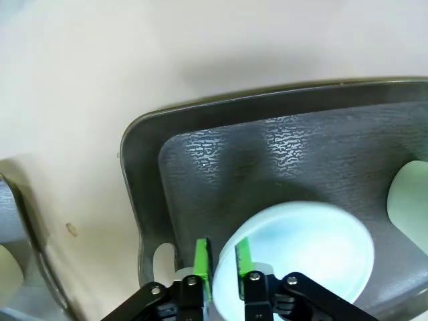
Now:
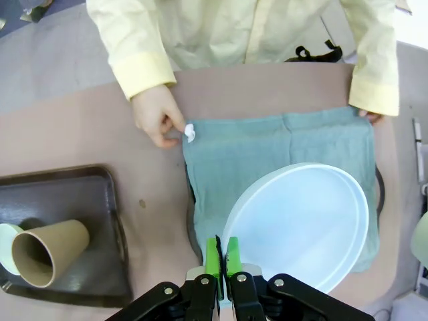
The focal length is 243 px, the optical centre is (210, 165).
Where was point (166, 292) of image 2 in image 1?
on the gripper
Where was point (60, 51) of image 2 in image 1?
out of view
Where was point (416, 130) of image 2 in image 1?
out of view
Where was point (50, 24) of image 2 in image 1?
out of view
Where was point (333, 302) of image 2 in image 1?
on the gripper
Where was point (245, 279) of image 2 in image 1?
on the gripper
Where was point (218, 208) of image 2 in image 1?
hidden
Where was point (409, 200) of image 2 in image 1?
out of view
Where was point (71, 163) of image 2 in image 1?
out of view
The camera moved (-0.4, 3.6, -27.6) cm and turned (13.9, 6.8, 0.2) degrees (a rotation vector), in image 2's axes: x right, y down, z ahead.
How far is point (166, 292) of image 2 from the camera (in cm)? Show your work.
In image 1: it moves with the camera, so can't triangulate
Depth by eye ≈ 9.3 cm
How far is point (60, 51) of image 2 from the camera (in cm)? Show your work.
In image 1: out of view, so can't triangulate
Depth by eye ≈ 118.0 cm
